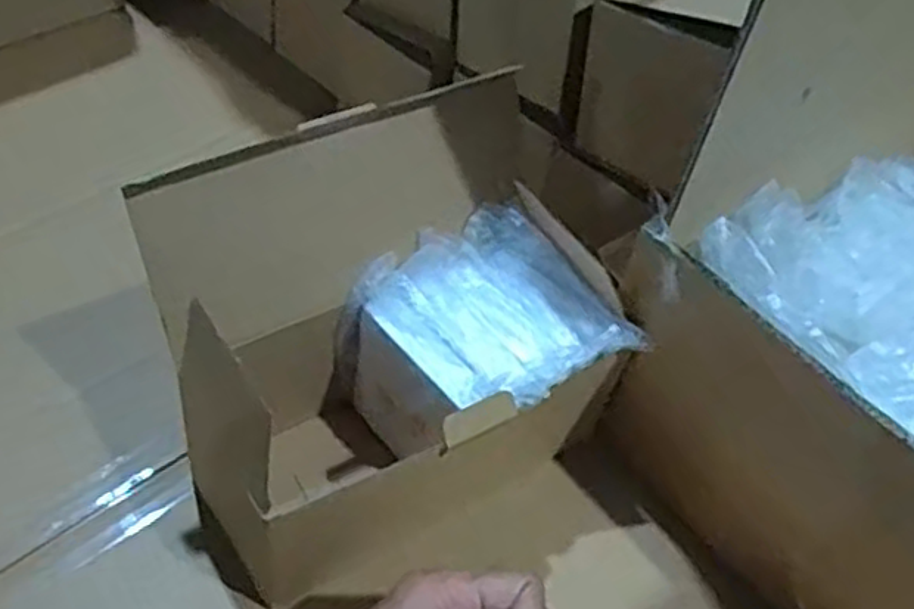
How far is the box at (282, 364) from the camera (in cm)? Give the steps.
Opposite edges: (185, 435), (616, 288)
Actual size: about 23.1 cm
Size in the image = sqrt((616 - 185)^2 + (435 - 288)^2) = 455 px
Focal length: about 880 px
Depth = focal length * actual size / size in the image = 880 * 23.1 / 455 = 44.7 cm
